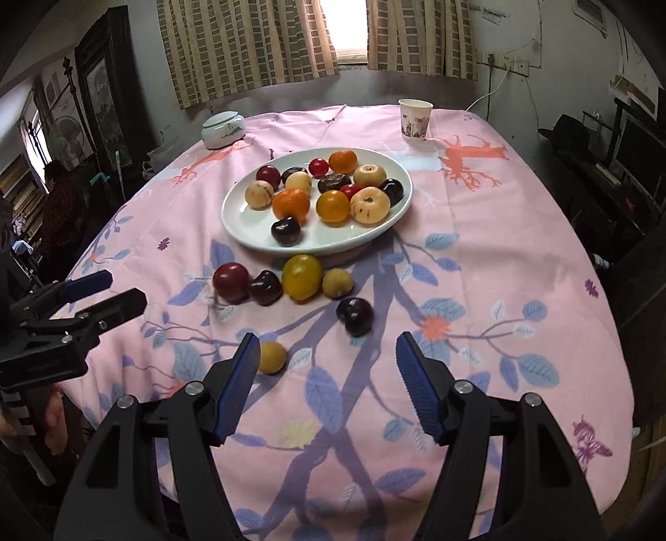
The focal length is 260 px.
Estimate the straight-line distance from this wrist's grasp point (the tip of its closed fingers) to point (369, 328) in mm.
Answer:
91

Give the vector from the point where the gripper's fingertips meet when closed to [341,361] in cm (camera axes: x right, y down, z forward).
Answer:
(0.8, 3.6, 6.9)

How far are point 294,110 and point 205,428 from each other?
139.3 cm

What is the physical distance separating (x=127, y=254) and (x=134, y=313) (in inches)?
12.71

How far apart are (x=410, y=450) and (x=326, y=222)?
258 mm

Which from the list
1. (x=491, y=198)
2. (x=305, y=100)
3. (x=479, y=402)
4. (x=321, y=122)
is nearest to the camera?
(x=479, y=402)

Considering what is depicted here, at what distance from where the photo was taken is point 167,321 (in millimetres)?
241

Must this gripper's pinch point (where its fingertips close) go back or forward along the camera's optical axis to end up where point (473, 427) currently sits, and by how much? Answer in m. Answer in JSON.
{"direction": "back", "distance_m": 0.075}

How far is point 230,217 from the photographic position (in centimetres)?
31.5

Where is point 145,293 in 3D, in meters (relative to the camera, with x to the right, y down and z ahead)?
(-0.244, 0.028, 0.276)

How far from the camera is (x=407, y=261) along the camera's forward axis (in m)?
0.259

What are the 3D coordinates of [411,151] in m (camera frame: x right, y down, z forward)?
(0.151, -0.223, 0.420)

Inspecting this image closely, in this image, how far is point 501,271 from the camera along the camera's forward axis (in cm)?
22.6

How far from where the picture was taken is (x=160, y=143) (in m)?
1.346

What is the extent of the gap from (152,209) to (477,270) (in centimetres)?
57.5

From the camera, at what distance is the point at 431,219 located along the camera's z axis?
289mm

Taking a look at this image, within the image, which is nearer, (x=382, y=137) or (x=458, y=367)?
(x=458, y=367)

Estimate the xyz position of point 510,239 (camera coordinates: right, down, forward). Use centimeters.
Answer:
(21.1, -3.8, 24.3)

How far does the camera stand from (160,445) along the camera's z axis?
140 millimetres

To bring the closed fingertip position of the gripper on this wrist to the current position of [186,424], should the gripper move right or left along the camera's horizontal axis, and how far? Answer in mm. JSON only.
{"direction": "left", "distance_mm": 42}

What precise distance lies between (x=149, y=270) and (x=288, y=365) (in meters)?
0.263

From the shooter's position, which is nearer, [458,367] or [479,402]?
[479,402]

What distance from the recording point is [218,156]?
21.98 inches

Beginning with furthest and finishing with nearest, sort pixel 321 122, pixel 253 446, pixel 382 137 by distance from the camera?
pixel 321 122 > pixel 382 137 > pixel 253 446

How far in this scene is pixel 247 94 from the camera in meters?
1.078

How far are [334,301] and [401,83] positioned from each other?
116.1 cm

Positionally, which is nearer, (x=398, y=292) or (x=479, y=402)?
(x=479, y=402)
